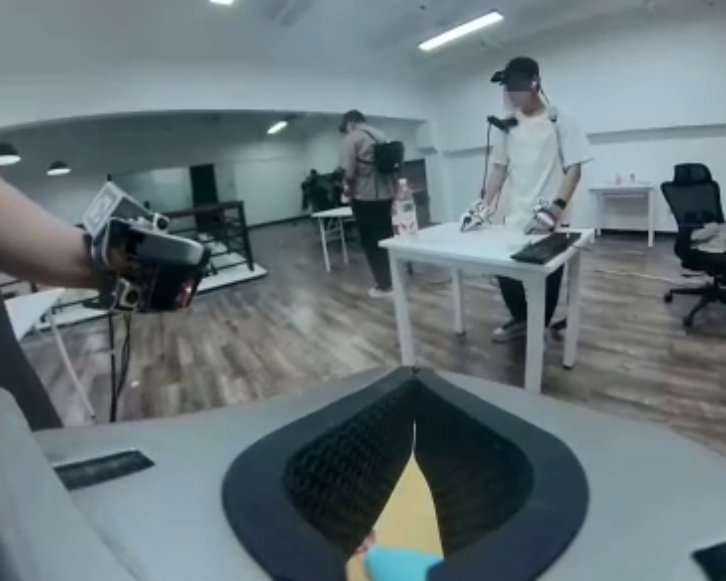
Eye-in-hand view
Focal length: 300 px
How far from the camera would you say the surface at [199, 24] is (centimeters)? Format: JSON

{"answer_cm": 328.3}

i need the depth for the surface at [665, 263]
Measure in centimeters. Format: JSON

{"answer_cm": 273.4}

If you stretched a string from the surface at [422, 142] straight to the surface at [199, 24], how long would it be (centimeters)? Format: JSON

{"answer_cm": 542.0}

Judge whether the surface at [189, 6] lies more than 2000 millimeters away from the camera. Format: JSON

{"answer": true}

